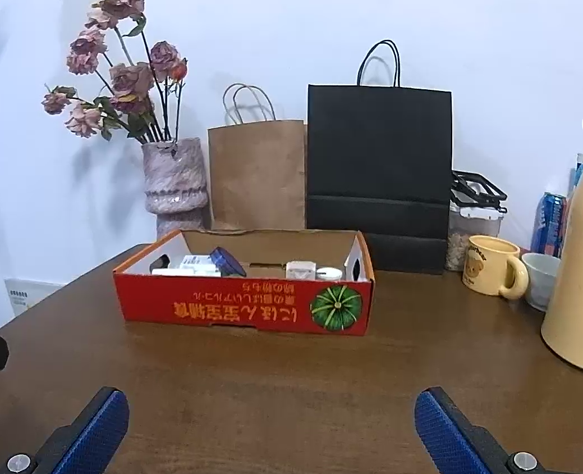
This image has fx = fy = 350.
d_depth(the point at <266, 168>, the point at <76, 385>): 36.9 cm
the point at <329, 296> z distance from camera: 37.6 cm
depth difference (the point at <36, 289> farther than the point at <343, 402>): 67.6 cm
